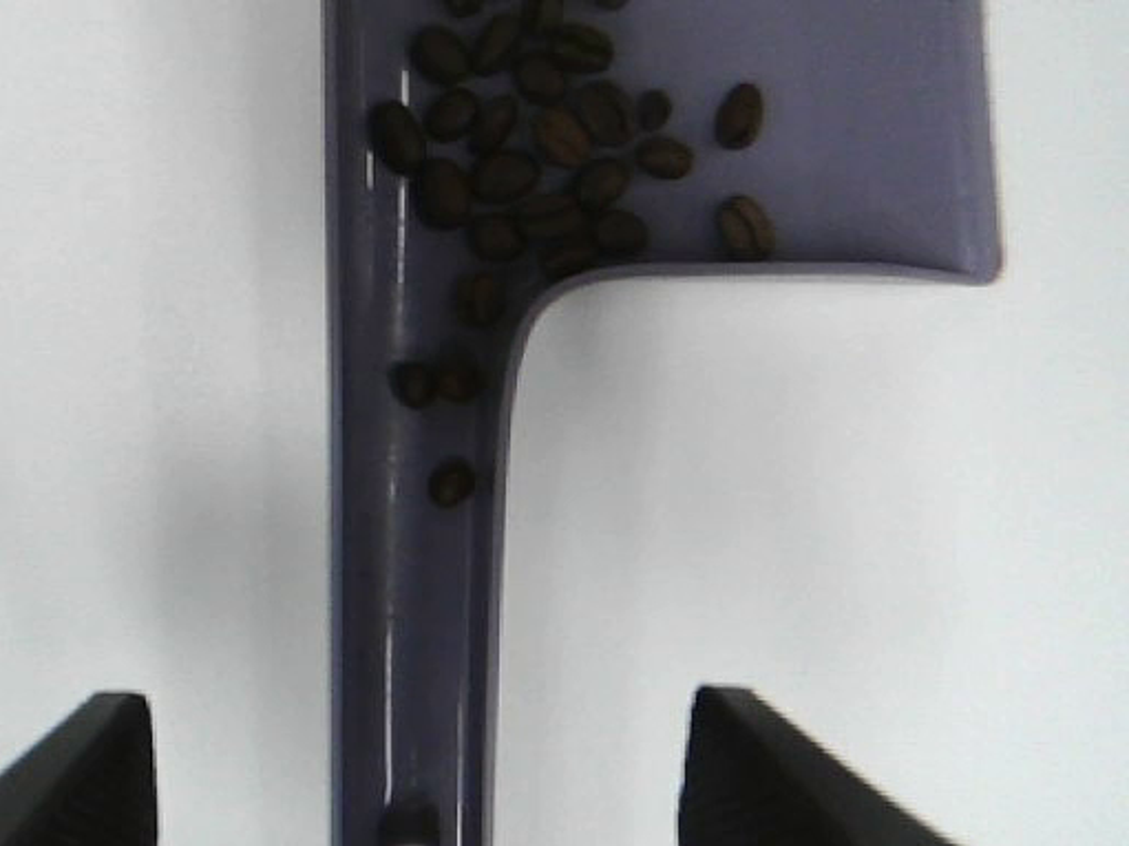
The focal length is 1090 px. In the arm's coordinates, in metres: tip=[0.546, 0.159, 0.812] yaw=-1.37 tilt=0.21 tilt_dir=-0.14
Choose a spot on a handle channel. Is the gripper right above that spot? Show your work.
Handle channel: pixel (412, 665)
Spot straight below the gripper: (377, 573)
Offset right in the image ≈ 0.007 m
Offset up in the image ≈ -0.018 m
Image right, in the arm's axes = (cos(yaw), sin(yaw)) = (cos(-1.37), sin(-1.37)) = (0.199, -0.980)
Image up, in the arm's axes = (-sin(yaw), cos(yaw)) = (0.980, 0.199)
Move = offset right × image right + offset up × image up = 0.007 × (0.199, -0.980) + (-0.018) × (0.980, 0.199) = (-0.016, -0.010) m
Goal = tip + move = (0.546, 0.159) + (-0.016, -0.010) = (0.530, 0.149) m
Distance to move = √((-0.016)² + (-0.010)²) = 0.019 m
Lined up (within 0.02 m)? 0.019 < 0.02, so yes
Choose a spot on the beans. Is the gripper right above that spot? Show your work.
Beans: pixel (557, 133)
Spot straight below the gripper: (377, 573)
Offset right in the image ≈ 0.030 m
Offset up in the image ≈ 0.081 m
Image right, in the arm's axes = (cos(yaw), sin(yaw)) = (cos(-1.37), sin(-1.37)) = (0.199, -0.980)
Image up, in the arm's axes = (-sin(yaw), cos(yaw)) = (0.980, 0.199)
Move = offset right × image right + offset up × image up = 0.030 × (0.199, -0.980) + 0.081 × (0.980, 0.199) = (0.085, -0.013) m
Goal = tip + move = (0.546, 0.159) + (0.085, -0.013) = (0.631, 0.146) m
Distance to move = √(0.085² + (-0.013)²) = 0.086 m
Lined up (within 0.02 m)? 0.086 ≥ 0.02, so no
